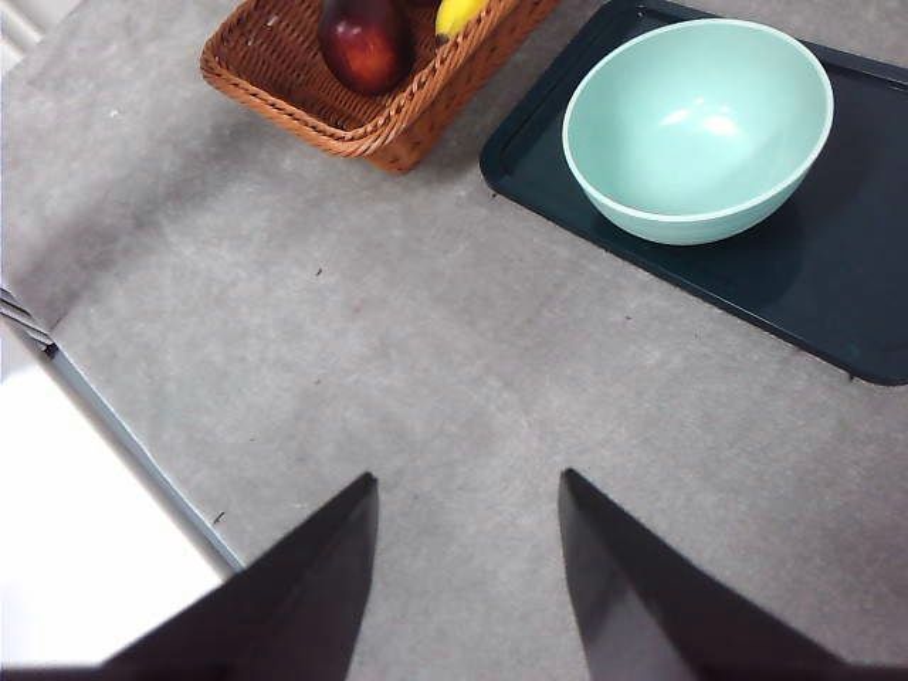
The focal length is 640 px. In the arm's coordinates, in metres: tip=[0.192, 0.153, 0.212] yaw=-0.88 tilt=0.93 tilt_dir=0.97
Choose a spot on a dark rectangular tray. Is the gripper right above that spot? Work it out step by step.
Dark rectangular tray: pixel (817, 275)
Where the gripper would land: (612, 609)
Gap right in the image ≈ 0.114 m
Gap up in the image ≈ 0.144 m
Image right, in the arm's axes = (cos(yaw), sin(yaw)) = (cos(-0.88), sin(-0.88)) = (0.637, -0.771)
Image up, in the arm's axes = (-sin(yaw), cos(yaw)) = (0.771, 0.637)
Move = gap right × image right + gap up × image up = 0.114 × (0.637, -0.771) + 0.144 × (0.771, 0.637) = (0.184, 0.004) m
New position = tip + move = (0.192, 0.153) + (0.184, 0.004) = (0.376, 0.157) m
Length of the move = √(0.184² + 0.004²) = 0.184 m
Lined up (within 0.02 m)? 0.184 ≥ 0.02, so no
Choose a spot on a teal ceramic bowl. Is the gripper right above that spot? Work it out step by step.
Teal ceramic bowl: pixel (695, 128)
Where the gripper would land: (612, 609)
Gap right in the image ≈ 0.075 m
Gap up in the image ≈ 0.245 m
Image right, in the arm's axes = (cos(yaw), sin(yaw)) = (cos(-0.88), sin(-0.88)) = (0.637, -0.771)
Image up, in the arm's axes = (-sin(yaw), cos(yaw)) = (0.771, 0.637)
Move = gap right × image right + gap up × image up = 0.075 × (0.637, -0.771) + 0.245 × (0.771, 0.637) = (0.237, 0.098) m
New position = tip + move = (0.192, 0.153) + (0.237, 0.098) = (0.429, 0.251) m
Length of the move = √(0.237² + 0.098²) = 0.256 m
Lined up (within 0.02 m)? 0.256 ≥ 0.02, so no
